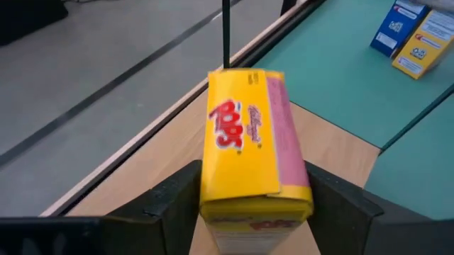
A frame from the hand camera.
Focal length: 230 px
**Question:** A hand reaching in from which edge of the photo is less likely to knock the blue box near (407, 13), right or left?
**Answer:** Left

**Question:** Which image half, right or left, should the arm drop a lid in so it is on the other side from the blue box near (407, 13)?
**Answer:** Left

